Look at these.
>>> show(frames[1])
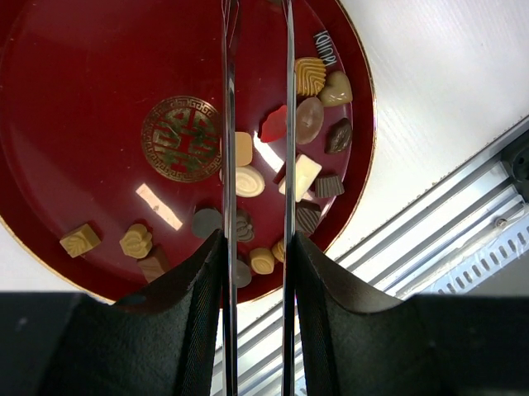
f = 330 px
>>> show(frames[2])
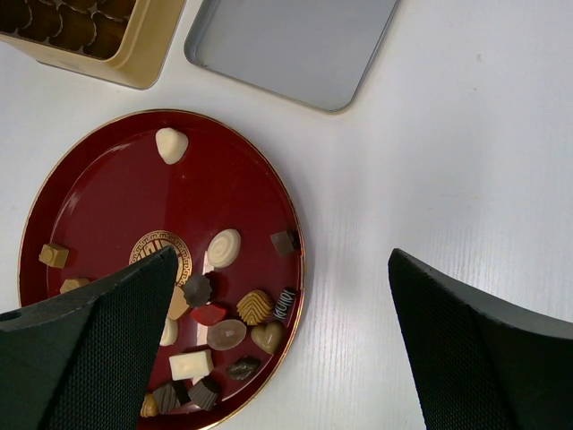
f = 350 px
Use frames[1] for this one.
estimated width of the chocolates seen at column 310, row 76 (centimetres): 2
